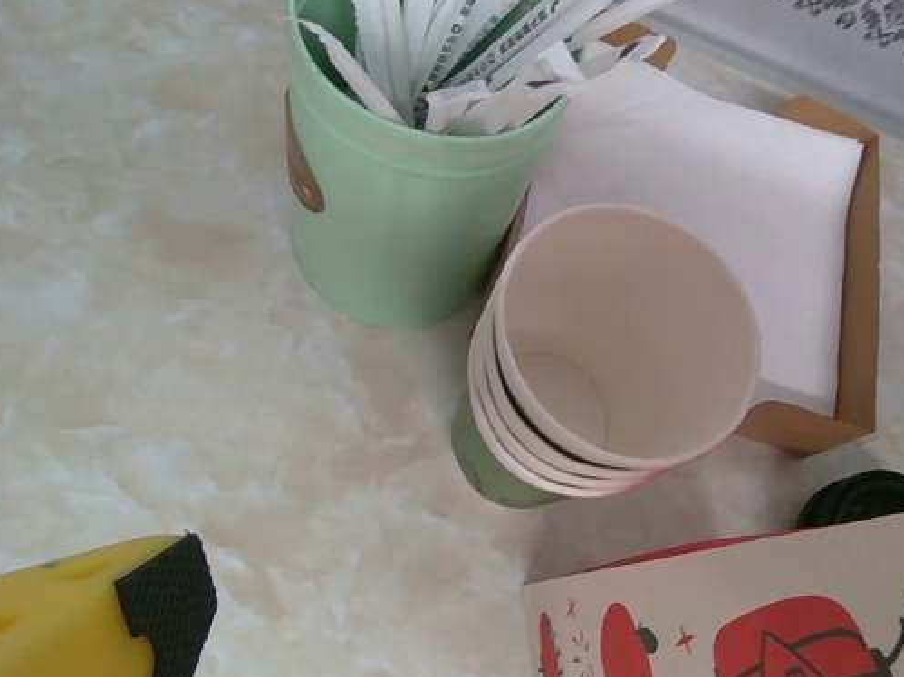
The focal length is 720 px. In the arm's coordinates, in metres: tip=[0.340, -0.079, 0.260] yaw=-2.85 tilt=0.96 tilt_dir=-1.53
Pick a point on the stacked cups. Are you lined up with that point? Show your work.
Stacked cups: pixel (613, 348)
Spot straight below the gripper: (361, 637)
Error right in the picture ≈ 0.081 m
Error up in the picture ≈ 0.111 m
Picture right, in the arm's axes = (cos(yaw), sin(yaw)) = (cos(-2.85), sin(-2.85)) = (-0.958, -0.287)
Picture up, in the arm's axes = (-sin(yaw), cos(yaw)) = (0.287, -0.958)
Move = error right * picture right + error up * picture up = 0.081 * (-0.958, -0.287) + 0.111 * (0.287, -0.958) = (-0.046, -0.130) m
Target = tip + move = (0.340, -0.079) + (-0.046, -0.130) = (0.294, -0.209) m
Length of the move = sqrt((-0.046)^2 + (-0.130)^2) = 0.138 m
Lined up (within 0.02 m)? 0.138 >= 0.02, so no
